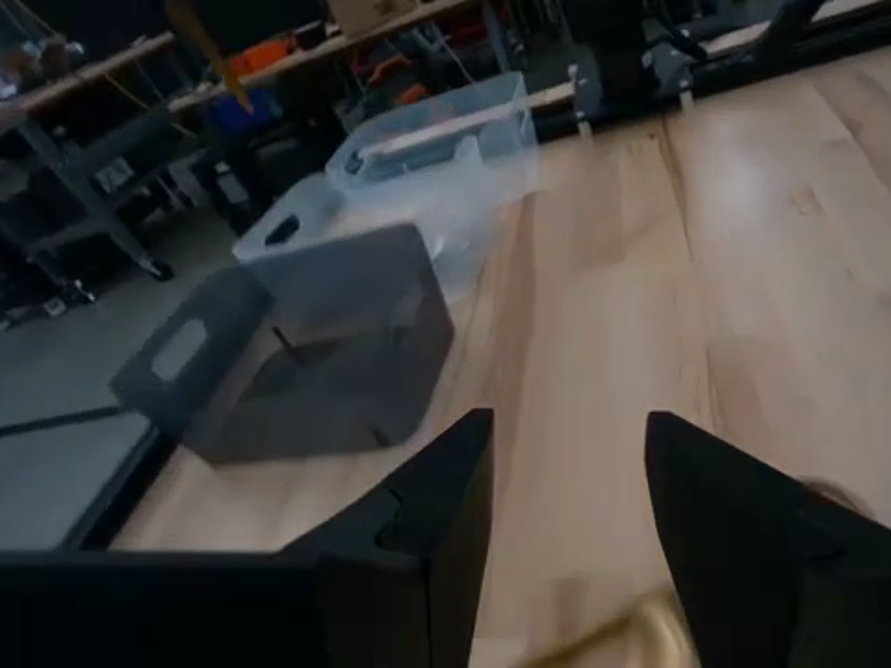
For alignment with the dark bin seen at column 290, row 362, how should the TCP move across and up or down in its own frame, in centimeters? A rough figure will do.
20 to the left, 13 down
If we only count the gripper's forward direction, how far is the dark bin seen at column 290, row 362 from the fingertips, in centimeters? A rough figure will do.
35
